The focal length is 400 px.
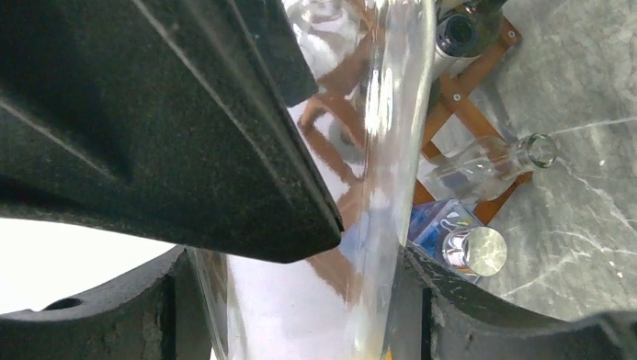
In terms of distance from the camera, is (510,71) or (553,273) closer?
(553,273)

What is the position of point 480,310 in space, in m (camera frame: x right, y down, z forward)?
(0.031, 0.025, 0.075)

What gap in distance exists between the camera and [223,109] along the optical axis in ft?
0.176

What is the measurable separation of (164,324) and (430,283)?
6.2cm

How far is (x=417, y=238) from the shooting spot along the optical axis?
0.301 m

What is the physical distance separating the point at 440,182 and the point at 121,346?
0.384 metres

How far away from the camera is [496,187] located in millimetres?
403

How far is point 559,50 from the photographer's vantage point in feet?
1.264

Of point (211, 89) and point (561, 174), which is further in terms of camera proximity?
point (561, 174)

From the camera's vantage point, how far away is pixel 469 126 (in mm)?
416

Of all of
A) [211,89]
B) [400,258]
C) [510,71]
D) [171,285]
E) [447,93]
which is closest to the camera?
[211,89]

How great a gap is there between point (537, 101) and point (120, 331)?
1.469 ft

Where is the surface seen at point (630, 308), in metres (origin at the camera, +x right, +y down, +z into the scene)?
(0.246, 0.101, 0.304)

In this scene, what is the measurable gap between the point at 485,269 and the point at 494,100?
29.9cm

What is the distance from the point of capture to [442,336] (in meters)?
0.081

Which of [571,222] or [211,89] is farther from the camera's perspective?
[571,222]

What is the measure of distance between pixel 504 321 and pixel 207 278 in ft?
0.266

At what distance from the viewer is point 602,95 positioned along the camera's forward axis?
0.335m

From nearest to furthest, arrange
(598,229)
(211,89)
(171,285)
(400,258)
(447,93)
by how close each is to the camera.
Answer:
(211,89) < (171,285) < (400,258) < (598,229) < (447,93)

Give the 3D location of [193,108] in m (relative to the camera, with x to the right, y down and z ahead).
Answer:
(-0.017, -0.009, 0.053)

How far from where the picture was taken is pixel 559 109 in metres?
0.383

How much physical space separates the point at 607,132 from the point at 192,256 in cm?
36.0

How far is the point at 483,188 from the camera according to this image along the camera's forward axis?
404mm
